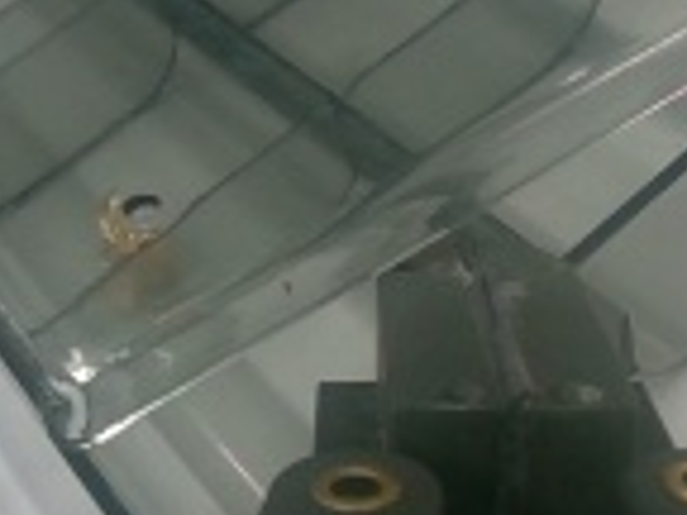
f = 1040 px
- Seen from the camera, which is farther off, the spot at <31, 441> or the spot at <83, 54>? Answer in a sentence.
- The more distant is the spot at <83, 54>.
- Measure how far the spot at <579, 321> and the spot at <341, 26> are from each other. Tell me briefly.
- 13.3 cm or so.
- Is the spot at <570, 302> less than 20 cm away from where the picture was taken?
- Yes.
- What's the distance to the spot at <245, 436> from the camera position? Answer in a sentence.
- The spot at <245, 436> sits about 16.1 cm away.
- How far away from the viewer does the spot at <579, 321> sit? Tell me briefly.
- 9.1 cm or so.
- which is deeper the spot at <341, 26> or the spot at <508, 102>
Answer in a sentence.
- The spot at <341, 26> is further.
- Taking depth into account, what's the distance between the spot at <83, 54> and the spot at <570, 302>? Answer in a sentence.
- The distance is about 15.9 cm.
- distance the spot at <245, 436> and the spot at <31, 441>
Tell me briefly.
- Just about 4.0 cm.
